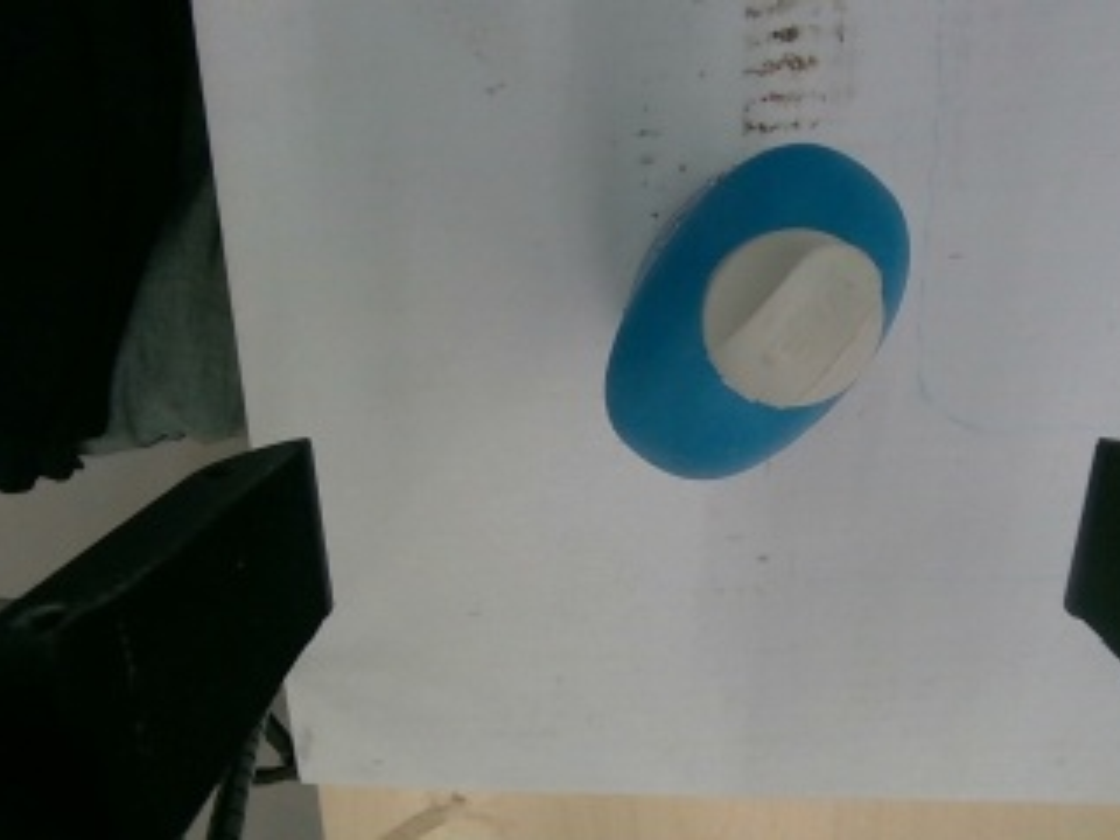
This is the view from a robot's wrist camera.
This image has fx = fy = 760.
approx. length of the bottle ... 8.2 cm
